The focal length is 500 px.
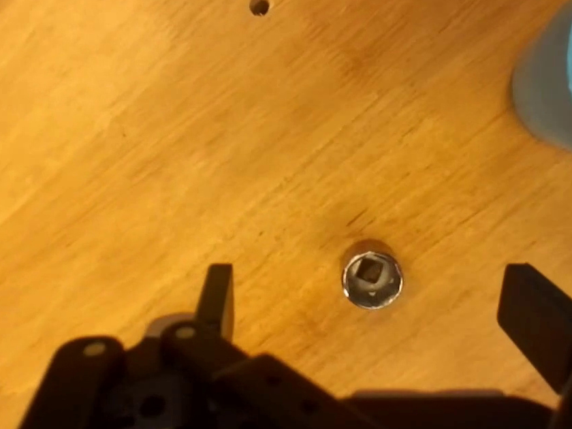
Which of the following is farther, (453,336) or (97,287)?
(97,287)

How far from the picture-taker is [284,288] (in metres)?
0.26

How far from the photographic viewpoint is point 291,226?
0.25 meters

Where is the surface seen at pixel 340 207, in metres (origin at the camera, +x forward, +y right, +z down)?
(0.247, 0.027, -0.003)

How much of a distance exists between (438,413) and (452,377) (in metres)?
0.18

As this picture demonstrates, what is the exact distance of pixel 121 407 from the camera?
104 mm

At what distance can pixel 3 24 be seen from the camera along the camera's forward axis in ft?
0.84

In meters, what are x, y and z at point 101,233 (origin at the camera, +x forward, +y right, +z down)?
(0.265, -0.098, 0.010)

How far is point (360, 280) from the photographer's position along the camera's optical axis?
24.2cm

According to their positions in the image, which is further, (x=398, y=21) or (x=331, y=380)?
(x=331, y=380)

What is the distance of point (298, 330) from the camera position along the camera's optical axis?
25.8cm

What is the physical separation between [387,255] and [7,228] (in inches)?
8.00

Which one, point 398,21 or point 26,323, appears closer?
point 398,21

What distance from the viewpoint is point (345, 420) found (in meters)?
0.08

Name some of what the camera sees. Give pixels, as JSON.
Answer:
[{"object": "ring", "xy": [373, 280]}]

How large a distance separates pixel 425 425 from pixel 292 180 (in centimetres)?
17.2

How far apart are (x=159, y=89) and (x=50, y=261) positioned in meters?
0.11

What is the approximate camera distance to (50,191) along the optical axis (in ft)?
0.87
